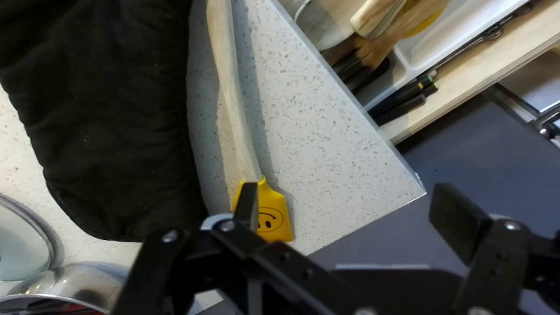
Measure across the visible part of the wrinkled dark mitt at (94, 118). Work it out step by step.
Physical size ≈ 13.2 cm
Edge pixels: (23, 124), (186, 111)
Apparent size = √((186 − 23)² + (124 − 111)²) = 164 px
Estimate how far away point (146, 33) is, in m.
0.22
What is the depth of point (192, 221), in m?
0.32
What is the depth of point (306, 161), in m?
0.33
